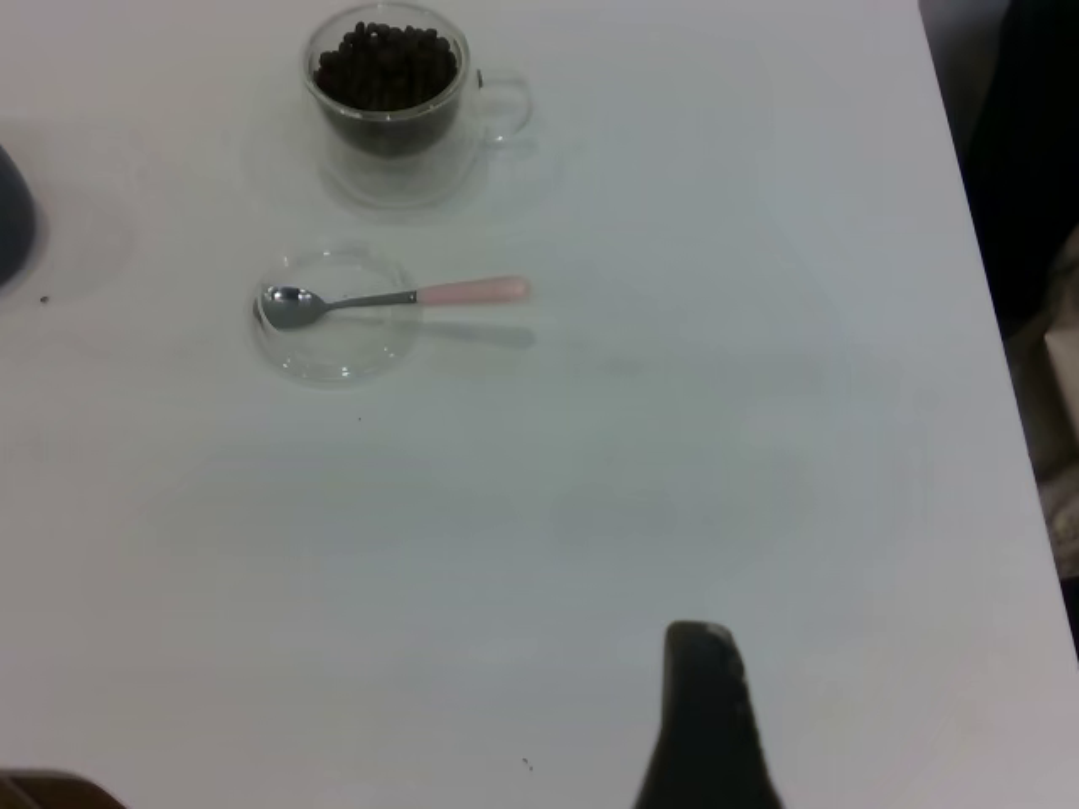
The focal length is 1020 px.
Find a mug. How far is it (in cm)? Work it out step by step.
Pixel: (402, 159)
Edge pixels: (329, 169), (462, 35)
Size in pixels = √((462 - 329)² + (169 - 35)²) = 189 px
True size ≈ 10.8 cm
Distance from the camera = focal length · true size / size in pixels = 1020 · 10.8 / 189 = 58.3 cm
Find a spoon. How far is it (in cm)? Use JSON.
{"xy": [290, 307], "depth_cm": 54.3}
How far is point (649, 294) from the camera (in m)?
0.564
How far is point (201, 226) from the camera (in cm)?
57.6
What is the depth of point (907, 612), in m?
0.480
